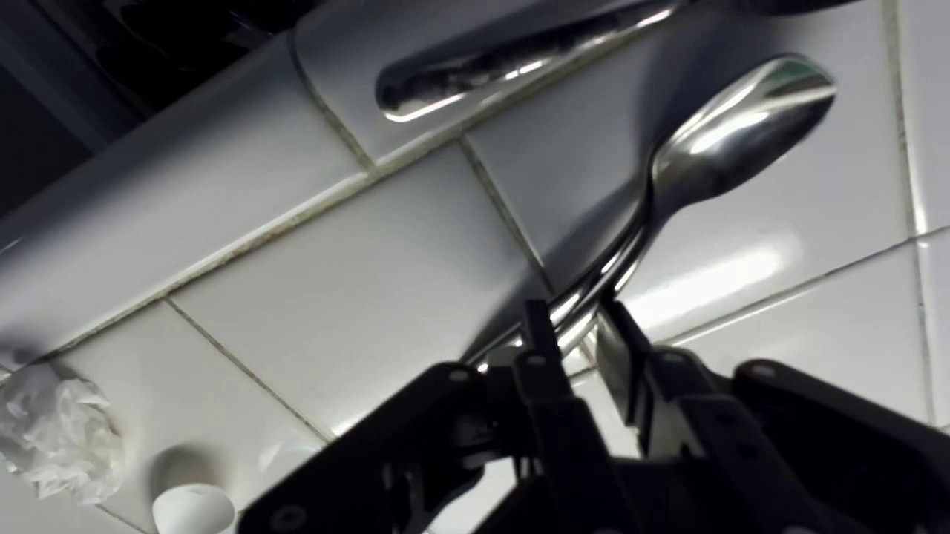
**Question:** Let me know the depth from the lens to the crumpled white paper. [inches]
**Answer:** Approximately 7.2 inches.

